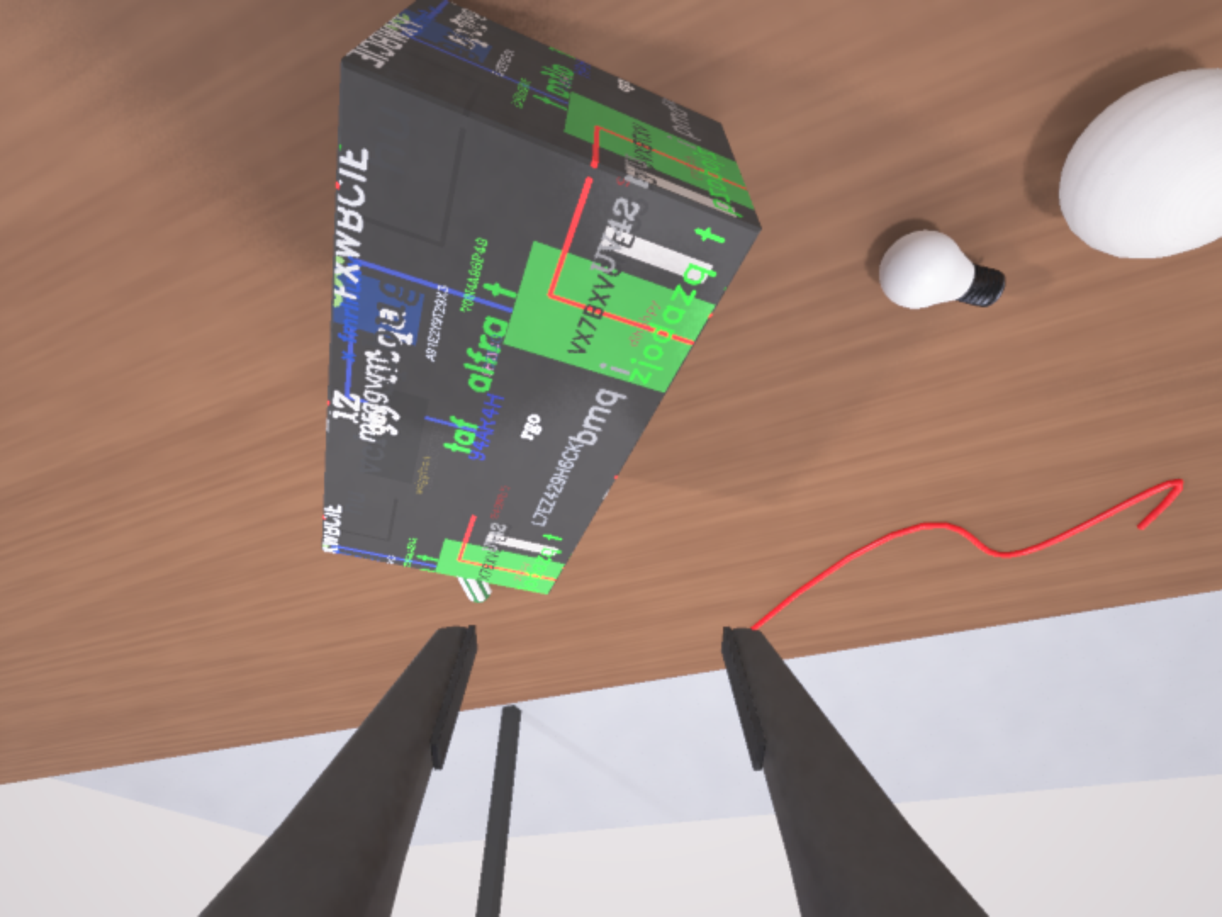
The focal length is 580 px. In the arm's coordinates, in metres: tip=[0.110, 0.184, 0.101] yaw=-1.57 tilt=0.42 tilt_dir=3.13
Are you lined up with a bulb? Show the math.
Bulb: pixel (936, 274)
Where the gripper would land: (603, 418)
Offset right in the picture: about 0.095 m
Offset up in the picture: about 0.019 m
Picture right, in the arm's axes = (cos(yaw), sin(yaw)) = (cos(-1.57), sin(-1.57)) = (0.001, -1.000)
Picture up, in the arm's axes = (-sin(yaw), cos(yaw)) = (1.000, 0.001)
Move = offset right * picture right + offset up * picture up = 0.095 * (0.001, -1.000) + 0.019 * (1.000, 0.001) = (0.019, -0.095) m
Target = tip + move = (0.110, 0.184) + (0.019, -0.095) = (0.129, 0.089) m
Distance to move = sqrt(0.019^2 + (-0.095)^2) = 0.097 m
Lined up (within 0.02 m)? 0.097 >= 0.02, so no
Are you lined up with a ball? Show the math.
Ball: pixel (1149, 170)
Where the gripper would land: (603, 418)
Offset right in the picture: about 0.125 m
Offset up in the picture: about 0.054 m
Picture right, in the arm's axes = (cos(yaw), sin(yaw)) = (cos(-1.57), sin(-1.57)) = (0.001, -1.000)
Picture up, in the arm's axes = (-sin(yaw), cos(yaw)) = (1.000, 0.001)
Move = offset right * picture right + offset up * picture up = 0.125 * (0.001, -1.000) + 0.054 * (1.000, 0.001) = (0.054, -0.125) m
Target = tip + move = (0.110, 0.184) + (0.054, -0.125) = (0.164, 0.059) m
Distance to move = sqrt(0.054^2 + (-0.125)^2) = 0.136 m
Lined up (within 0.02 m)? 0.136 >= 0.02, so no
